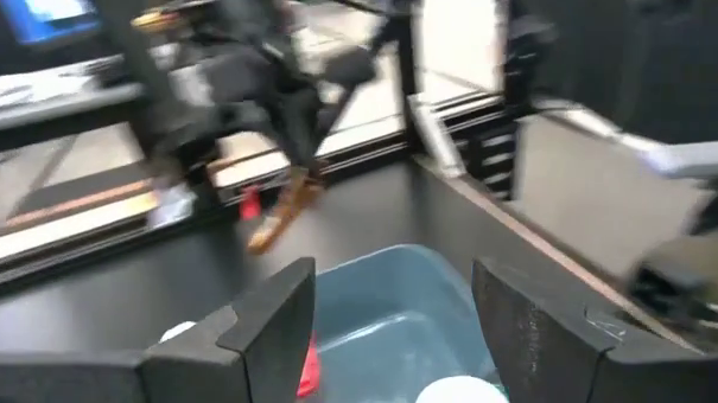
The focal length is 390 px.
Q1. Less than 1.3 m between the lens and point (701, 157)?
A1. yep

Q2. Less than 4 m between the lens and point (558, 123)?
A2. yep

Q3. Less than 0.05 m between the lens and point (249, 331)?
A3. nope

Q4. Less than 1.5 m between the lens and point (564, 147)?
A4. nope

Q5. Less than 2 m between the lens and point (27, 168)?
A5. nope

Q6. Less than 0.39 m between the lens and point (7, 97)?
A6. nope

